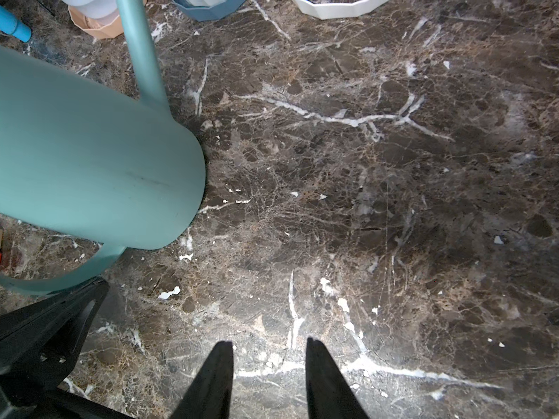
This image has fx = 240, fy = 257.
Operator: whats the distance to the spout located at (132, 15) from the gripper fingers
Robot: roughly 233 mm
Operator: In gripper-forward terms, how far away is the teal watering can located at (63, 154) from the tips?
Robot: roughly 96 mm
Operator: Give the horizontal offset in the image from the fingertips to the teal watering can located at (63, 154).
Robot: left: 139 mm
